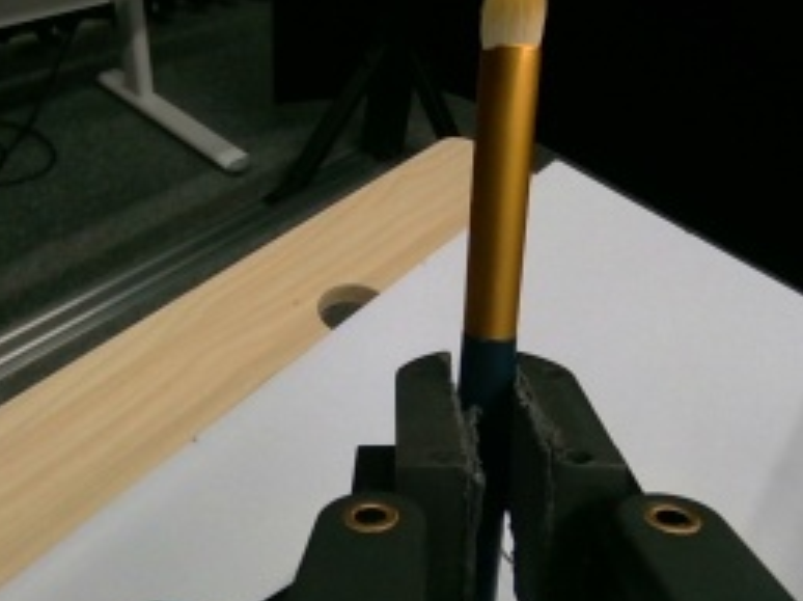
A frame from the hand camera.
Query: What's the end-to-end length of the gold ferrule at column 508, row 63?
[A] 4 cm
[B] 6 cm
Result: [A]
